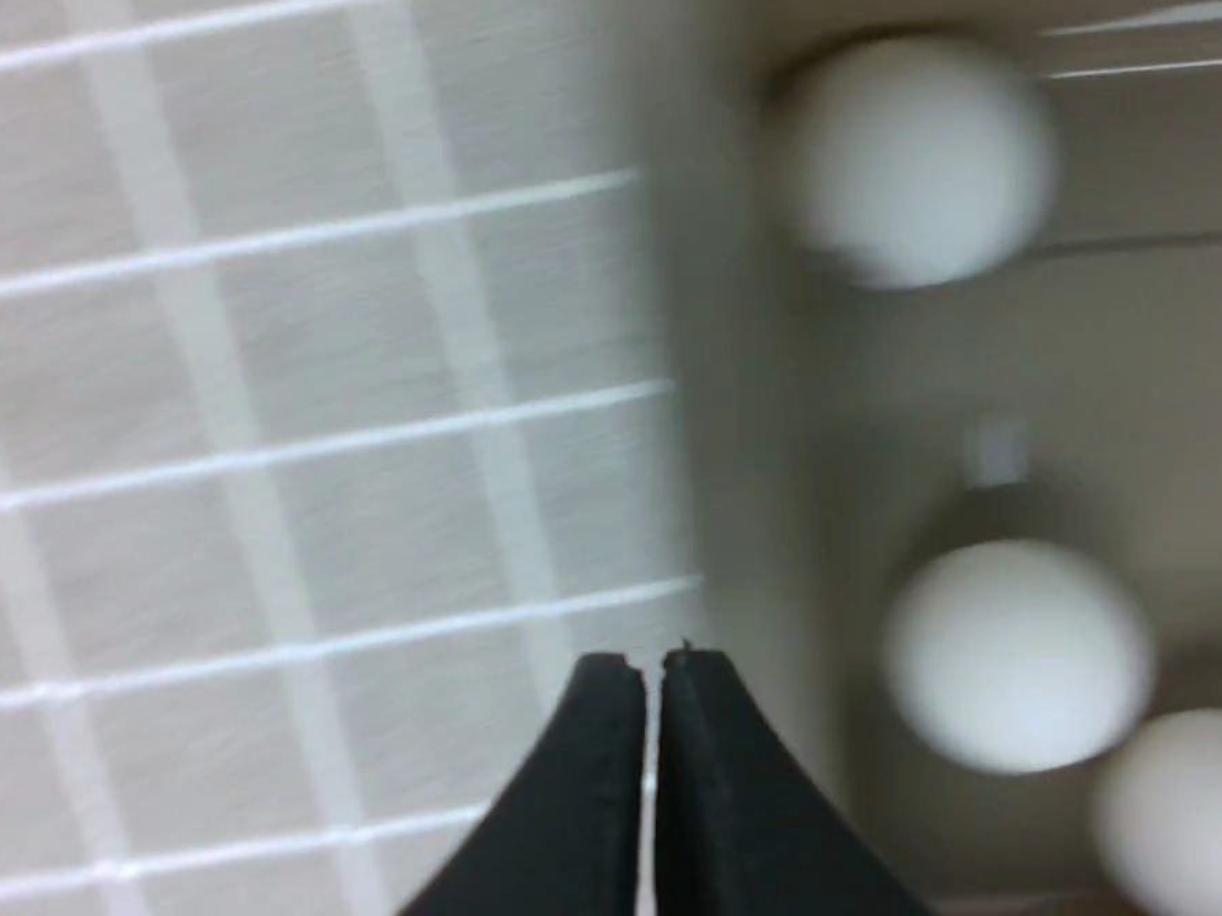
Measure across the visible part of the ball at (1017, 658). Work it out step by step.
Real size: about 4.1 cm
Edges: (995, 543), (1040, 770)
Size in pixels = sqrt((1040 - 995)^2 + (770 - 543)^2) = 231 px
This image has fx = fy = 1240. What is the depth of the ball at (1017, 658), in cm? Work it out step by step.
Depth = focal length * real size / size in pixels = 1240 * 4.1 / 231 = 22.0 cm
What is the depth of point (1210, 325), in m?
0.229
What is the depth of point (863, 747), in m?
0.243
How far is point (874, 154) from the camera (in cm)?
21.9
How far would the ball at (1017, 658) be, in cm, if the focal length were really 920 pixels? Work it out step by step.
Depth = focal length * real size / size in pixels = 920 * 4.1 / 231 = 16.3 cm
